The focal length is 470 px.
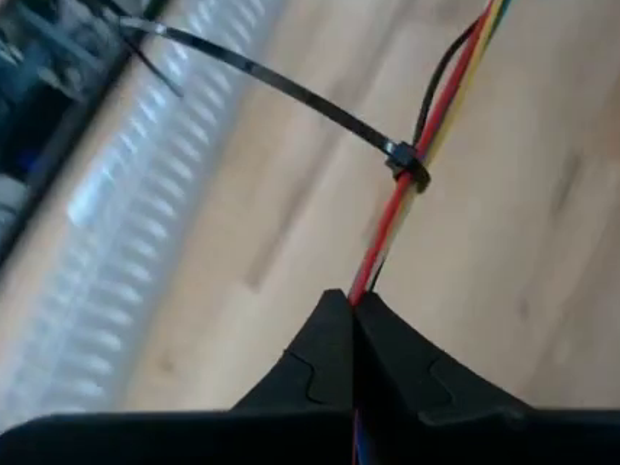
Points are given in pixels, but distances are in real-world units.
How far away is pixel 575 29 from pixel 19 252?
0.478 meters

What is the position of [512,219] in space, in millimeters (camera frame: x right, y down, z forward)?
(72, -5, 167)

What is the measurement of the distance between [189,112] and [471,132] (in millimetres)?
228

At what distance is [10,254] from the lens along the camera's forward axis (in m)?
0.461

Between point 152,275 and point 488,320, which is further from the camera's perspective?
point 152,275

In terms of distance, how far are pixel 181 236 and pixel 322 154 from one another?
0.347 ft

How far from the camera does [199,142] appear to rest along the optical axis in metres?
0.324

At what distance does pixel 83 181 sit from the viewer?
1.387 feet

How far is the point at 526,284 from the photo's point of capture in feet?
0.506

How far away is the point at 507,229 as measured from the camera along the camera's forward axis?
0.166 m

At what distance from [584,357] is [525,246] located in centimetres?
4.0

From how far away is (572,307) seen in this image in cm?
14.3

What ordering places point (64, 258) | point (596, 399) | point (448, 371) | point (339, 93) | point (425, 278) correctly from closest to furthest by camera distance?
1. point (448, 371)
2. point (596, 399)
3. point (425, 278)
4. point (339, 93)
5. point (64, 258)

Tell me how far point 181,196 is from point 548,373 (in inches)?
9.38

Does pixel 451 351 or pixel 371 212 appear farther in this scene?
pixel 371 212

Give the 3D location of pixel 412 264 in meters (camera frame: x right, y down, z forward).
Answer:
(0.040, 0.012, 0.184)

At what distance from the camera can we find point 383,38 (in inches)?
9.76

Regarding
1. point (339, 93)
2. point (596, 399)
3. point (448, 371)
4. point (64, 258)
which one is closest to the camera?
point (448, 371)

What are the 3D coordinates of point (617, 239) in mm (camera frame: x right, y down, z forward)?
(95, 2, 143)

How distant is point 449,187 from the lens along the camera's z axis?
0.188 m

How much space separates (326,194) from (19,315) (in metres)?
0.309

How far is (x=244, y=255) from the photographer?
0.246 metres

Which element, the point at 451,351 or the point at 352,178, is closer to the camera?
the point at 451,351
